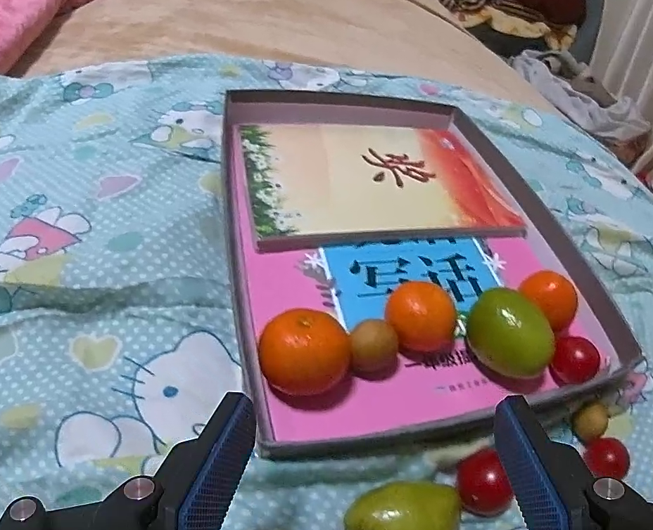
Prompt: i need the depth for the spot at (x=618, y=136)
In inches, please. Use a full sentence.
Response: The spot at (x=618, y=136) sits 43.8 in from the camera.

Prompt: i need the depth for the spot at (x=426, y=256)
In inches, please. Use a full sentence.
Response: The spot at (x=426, y=256) sits 10.9 in from the camera.

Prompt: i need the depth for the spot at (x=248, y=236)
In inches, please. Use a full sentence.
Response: The spot at (x=248, y=236) sits 10.5 in from the camera.

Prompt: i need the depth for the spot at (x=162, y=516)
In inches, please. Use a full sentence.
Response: The spot at (x=162, y=516) sits 2.7 in from the camera.

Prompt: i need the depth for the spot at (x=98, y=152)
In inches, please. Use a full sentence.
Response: The spot at (x=98, y=152) sits 11.5 in from the camera.

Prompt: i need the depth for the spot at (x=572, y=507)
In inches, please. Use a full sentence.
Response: The spot at (x=572, y=507) sits 2.5 in from the camera.

